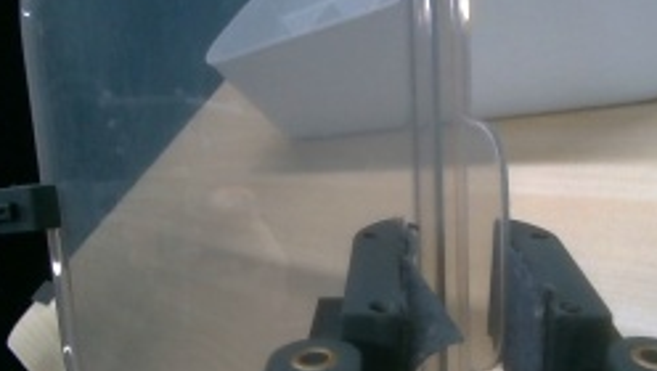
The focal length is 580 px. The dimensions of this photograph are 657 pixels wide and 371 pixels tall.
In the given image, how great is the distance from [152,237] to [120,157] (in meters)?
0.039

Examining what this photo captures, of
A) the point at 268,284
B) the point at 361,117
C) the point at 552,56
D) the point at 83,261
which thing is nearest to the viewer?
the point at 361,117

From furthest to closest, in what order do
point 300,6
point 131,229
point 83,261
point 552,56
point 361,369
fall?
point 83,261
point 131,229
point 552,56
point 300,6
point 361,369

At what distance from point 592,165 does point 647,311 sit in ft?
0.241

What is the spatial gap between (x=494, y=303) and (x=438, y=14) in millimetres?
46

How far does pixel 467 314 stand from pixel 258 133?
0.374 feet

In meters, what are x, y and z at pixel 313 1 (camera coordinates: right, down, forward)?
(-0.003, -0.047, 0.153)

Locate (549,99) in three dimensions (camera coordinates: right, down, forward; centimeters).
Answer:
(10.1, -3.9, 25.5)

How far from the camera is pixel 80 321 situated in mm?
327

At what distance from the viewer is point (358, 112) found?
141 millimetres

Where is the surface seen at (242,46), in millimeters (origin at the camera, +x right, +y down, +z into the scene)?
(-26, -43, 188)

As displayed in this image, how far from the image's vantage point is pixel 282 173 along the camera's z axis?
0.180 meters

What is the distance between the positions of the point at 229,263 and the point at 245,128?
5.0 cm

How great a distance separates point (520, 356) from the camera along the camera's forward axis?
0.262 feet

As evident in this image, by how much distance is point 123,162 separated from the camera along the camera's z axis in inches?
10.42

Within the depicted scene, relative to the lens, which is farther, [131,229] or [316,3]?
[131,229]

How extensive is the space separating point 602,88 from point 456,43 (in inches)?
6.94

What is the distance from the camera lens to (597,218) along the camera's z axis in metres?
0.206

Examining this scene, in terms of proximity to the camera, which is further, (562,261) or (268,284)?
(268,284)

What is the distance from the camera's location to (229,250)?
0.209 meters

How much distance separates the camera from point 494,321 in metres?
0.090

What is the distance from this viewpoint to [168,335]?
0.247 meters

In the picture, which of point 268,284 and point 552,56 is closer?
point 268,284
